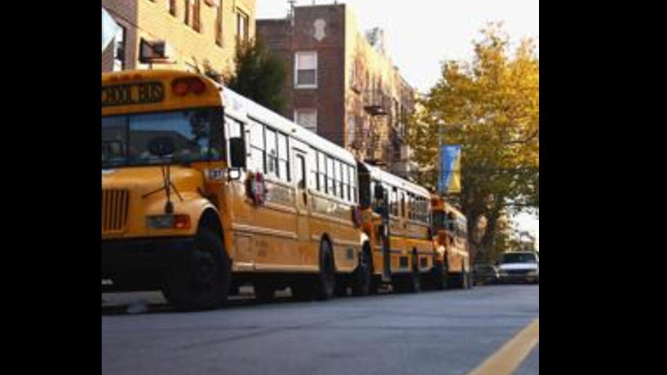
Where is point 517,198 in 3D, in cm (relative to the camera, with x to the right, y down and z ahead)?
(867, 51, 5313)

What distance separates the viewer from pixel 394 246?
25.1 meters

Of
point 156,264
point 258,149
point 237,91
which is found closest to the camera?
point 156,264

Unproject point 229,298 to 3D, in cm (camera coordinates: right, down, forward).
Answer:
(-179, 192, 1936)

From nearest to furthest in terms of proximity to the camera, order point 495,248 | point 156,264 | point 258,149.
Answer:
point 156,264, point 258,149, point 495,248

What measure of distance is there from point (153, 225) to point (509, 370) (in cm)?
691

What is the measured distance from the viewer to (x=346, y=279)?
21149 mm

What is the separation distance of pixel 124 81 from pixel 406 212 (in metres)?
14.1

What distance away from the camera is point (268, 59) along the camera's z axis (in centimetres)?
2960

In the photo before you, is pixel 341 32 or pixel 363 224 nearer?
pixel 363 224

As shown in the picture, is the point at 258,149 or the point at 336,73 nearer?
the point at 258,149

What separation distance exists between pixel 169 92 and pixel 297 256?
13.2 ft

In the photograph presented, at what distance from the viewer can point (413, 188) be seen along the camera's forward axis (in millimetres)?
29417

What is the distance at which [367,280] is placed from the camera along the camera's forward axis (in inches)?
851

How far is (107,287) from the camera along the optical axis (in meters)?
13.9

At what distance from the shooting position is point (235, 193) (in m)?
14.3

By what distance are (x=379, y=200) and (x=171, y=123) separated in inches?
434

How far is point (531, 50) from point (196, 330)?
43.9 m

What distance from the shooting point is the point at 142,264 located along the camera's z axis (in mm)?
12946

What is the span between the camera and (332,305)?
15.6 m

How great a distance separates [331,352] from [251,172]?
7.37m

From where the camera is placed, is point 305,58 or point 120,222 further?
point 305,58

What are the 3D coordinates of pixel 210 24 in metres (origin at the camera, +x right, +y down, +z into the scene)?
(-3.65, -4.85, 33.56)
